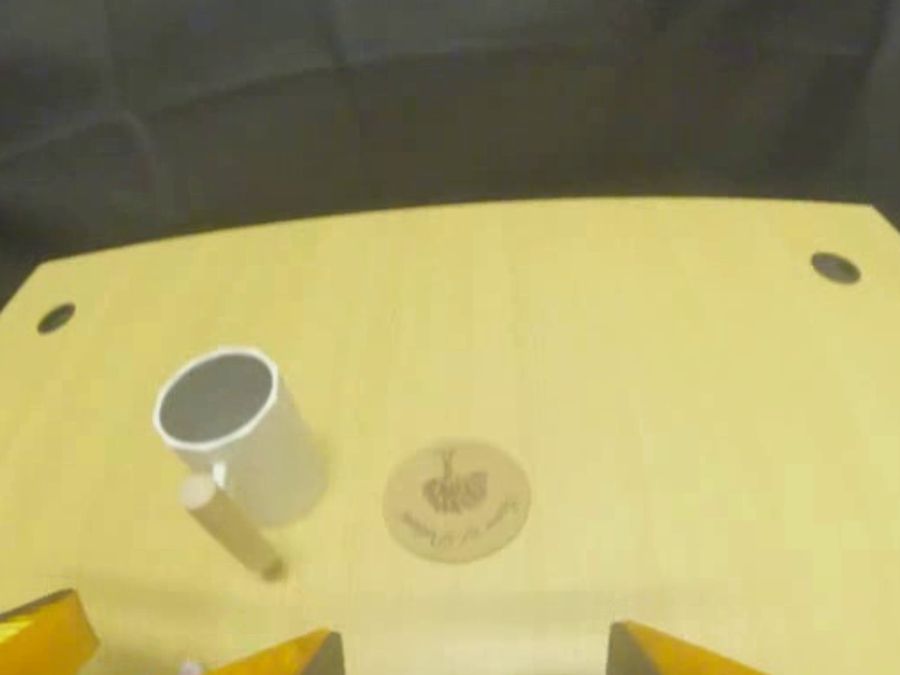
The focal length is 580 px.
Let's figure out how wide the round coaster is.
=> 0.089 m
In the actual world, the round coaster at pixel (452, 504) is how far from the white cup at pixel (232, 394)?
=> 0.153 m
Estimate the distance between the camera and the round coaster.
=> 0.352 m
